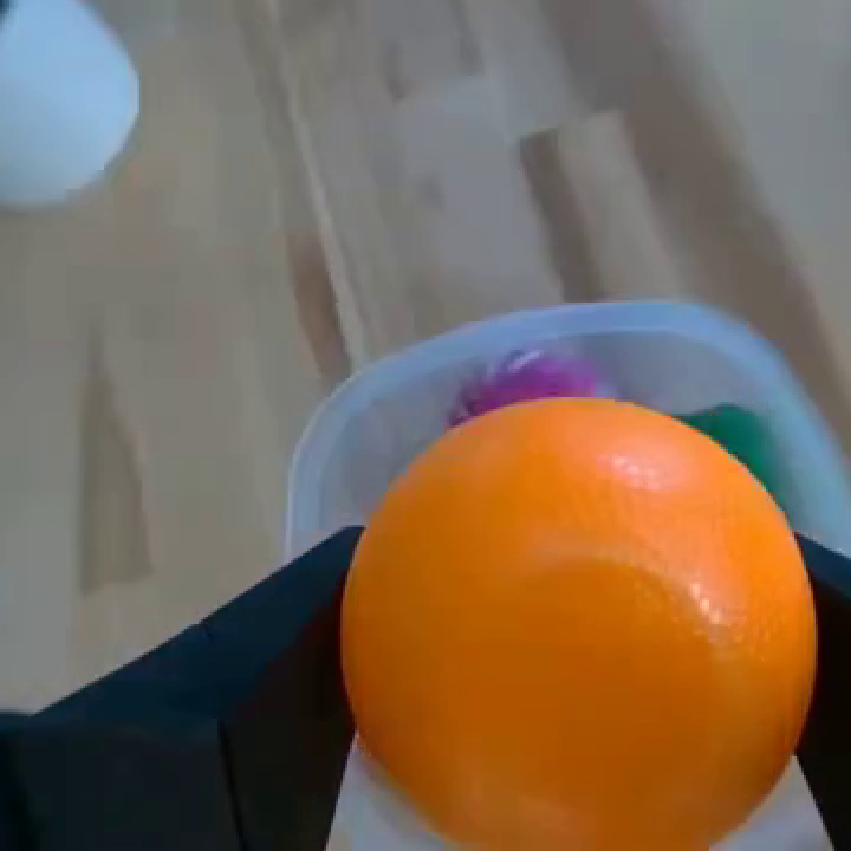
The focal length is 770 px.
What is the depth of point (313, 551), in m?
0.096
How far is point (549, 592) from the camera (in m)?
0.072
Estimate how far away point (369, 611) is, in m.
0.079
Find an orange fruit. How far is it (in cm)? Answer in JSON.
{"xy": [580, 646], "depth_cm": 7.2}
